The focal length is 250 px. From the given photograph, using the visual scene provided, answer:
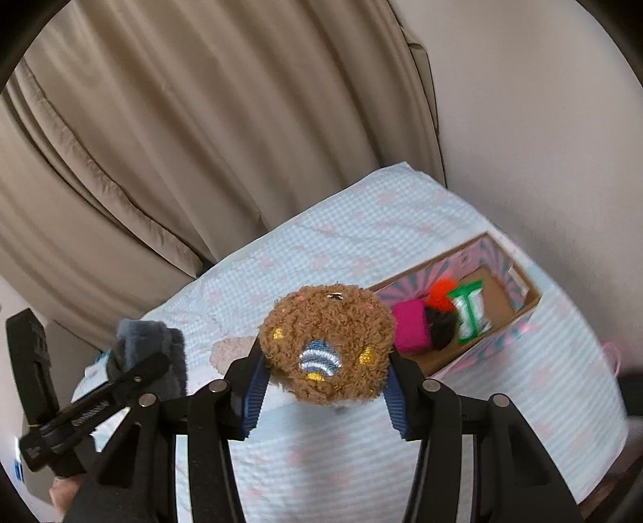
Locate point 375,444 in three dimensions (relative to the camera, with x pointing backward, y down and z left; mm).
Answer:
(-343, 296, -92)

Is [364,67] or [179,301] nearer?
[364,67]

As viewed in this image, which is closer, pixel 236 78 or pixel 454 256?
pixel 454 256

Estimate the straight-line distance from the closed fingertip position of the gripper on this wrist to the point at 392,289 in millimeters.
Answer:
325

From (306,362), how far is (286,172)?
792 mm

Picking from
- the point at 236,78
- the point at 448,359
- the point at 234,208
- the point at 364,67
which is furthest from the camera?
the point at 234,208

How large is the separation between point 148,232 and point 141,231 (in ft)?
0.098

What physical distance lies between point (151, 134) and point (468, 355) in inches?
35.92

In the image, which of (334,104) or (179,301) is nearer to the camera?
(334,104)

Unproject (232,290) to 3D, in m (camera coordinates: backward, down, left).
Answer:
(-0.710, 0.054, 0.273)

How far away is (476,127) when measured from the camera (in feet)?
1.686

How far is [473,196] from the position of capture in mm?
729

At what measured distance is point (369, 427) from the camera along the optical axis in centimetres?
36.8

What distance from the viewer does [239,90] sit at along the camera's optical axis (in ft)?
1.746

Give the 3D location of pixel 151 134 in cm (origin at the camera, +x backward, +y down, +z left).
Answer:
(-49.9, -39.9, 49.7)

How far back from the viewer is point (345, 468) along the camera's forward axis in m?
0.333

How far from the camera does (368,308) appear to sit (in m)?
0.097

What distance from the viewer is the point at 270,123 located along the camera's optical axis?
0.633 m

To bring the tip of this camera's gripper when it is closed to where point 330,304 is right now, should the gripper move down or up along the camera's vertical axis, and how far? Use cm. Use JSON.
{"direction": "up", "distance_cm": 2.4}

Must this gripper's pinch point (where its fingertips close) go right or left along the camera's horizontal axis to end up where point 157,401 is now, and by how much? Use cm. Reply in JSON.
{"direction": "left", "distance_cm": 5.7}

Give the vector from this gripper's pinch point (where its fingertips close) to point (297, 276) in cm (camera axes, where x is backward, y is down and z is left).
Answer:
(-51.7, -2.6, 6.7)

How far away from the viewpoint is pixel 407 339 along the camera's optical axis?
0.390 meters

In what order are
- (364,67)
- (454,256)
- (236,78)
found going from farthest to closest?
1. (364,67)
2. (236,78)
3. (454,256)

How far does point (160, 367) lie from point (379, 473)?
38.1 cm

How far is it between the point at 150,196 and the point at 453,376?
0.999 m

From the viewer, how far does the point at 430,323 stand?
0.397 m

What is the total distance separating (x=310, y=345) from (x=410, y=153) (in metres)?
0.944
